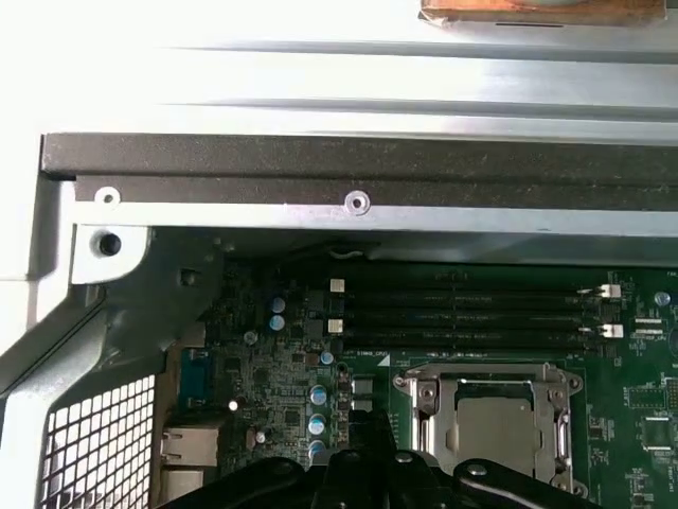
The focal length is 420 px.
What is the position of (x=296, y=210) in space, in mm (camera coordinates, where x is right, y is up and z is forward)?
(-8, 10, 83)

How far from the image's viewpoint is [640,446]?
0.224m

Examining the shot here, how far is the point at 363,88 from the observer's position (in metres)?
0.268

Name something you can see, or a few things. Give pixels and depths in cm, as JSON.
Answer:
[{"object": "thin grey metal cpu cover", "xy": [493, 373], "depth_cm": 22.4}]

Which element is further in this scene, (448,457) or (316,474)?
(448,457)

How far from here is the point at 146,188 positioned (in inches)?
3.28

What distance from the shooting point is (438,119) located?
267 mm

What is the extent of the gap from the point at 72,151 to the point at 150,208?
20mm

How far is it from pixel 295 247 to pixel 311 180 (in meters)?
0.126

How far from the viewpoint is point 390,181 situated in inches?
3.31

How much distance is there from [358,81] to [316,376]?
0.604 feet

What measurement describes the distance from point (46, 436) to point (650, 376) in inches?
10.81

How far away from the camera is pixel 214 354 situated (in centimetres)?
22.6

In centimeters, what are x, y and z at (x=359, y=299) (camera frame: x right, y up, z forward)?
(1.2, -2.1, 22.8)

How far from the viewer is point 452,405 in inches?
8.50

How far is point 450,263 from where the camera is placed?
23.3 centimetres

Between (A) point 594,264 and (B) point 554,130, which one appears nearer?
(A) point 594,264

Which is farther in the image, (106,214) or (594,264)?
(594,264)
